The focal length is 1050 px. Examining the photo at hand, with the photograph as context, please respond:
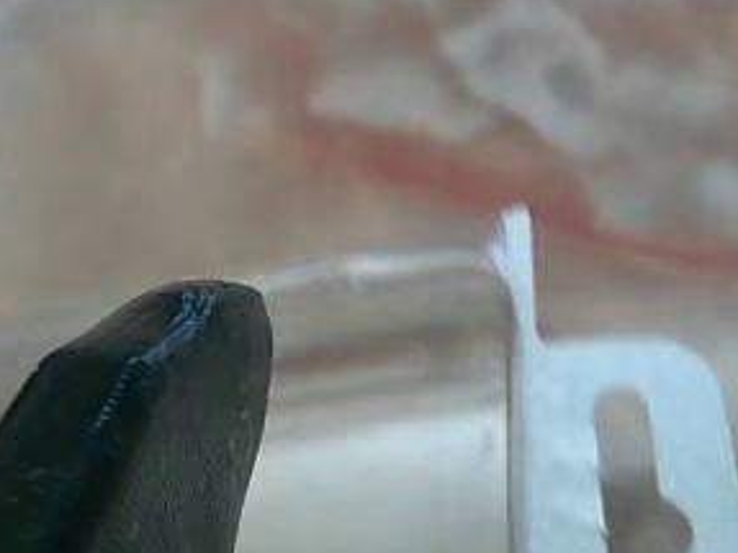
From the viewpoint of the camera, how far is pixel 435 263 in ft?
0.515

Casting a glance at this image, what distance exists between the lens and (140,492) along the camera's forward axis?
0.071 meters

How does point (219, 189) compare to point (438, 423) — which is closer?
point (438, 423)

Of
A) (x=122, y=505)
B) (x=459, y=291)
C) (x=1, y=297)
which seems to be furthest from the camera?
(x=1, y=297)

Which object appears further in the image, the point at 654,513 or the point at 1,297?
the point at 1,297

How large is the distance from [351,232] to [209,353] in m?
0.081

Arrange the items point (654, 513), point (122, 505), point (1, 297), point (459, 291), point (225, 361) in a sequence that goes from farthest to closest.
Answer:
point (1, 297), point (459, 291), point (654, 513), point (225, 361), point (122, 505)

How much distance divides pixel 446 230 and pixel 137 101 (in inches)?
3.22

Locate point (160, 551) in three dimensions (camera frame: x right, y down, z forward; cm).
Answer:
(-1.4, 1.9, 7.6)

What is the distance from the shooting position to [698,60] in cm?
16.9

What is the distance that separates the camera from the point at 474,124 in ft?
0.579

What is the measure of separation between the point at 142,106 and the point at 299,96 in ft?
0.112

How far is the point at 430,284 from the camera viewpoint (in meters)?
0.154

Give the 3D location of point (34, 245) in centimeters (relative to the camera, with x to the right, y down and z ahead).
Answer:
(-5.7, -0.6, 19.1)

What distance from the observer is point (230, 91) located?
0.205m

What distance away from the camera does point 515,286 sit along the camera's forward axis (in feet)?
0.489

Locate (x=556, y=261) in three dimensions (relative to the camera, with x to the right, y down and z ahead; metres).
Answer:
(0.028, -0.002, 0.150)

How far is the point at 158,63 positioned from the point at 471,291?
0.333 ft

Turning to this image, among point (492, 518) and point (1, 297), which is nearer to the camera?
point (492, 518)

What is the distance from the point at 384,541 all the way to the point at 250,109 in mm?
98

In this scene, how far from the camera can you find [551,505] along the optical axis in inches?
4.90

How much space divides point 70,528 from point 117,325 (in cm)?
2.6

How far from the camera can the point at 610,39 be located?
180 millimetres
